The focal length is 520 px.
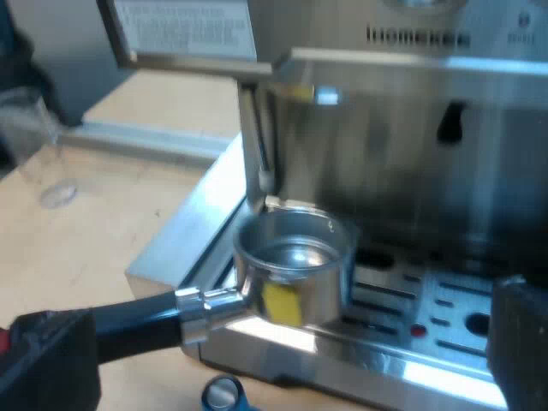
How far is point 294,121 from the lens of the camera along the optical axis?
1.252 ft

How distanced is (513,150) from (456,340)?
0.408 ft

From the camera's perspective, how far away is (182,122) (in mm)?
677

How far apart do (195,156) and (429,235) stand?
0.934 feet

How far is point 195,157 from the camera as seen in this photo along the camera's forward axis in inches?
22.59

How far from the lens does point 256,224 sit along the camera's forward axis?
0.882 feet

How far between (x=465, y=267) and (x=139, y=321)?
0.764 ft

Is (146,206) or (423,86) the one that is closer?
(423,86)

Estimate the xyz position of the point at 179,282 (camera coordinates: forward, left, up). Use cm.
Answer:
(39.4, 7.7, -5.0)

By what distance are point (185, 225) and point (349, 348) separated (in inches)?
7.25

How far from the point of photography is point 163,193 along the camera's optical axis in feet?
1.86

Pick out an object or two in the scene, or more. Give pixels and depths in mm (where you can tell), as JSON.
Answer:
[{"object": "measuring glass", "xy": [30, 128]}, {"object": "espresso machine", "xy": [402, 128], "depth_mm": 352}, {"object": "blue tamper", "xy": [222, 396], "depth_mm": 300}, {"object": "holder", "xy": [295, 265]}]

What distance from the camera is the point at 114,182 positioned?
1.948ft

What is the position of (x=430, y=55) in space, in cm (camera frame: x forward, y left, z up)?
(20.1, -5.7, 6.1)

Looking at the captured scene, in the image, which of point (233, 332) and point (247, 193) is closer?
point (233, 332)

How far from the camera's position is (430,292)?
352 mm

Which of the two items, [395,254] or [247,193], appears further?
[247,193]

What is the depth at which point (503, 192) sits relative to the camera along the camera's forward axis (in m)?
0.35
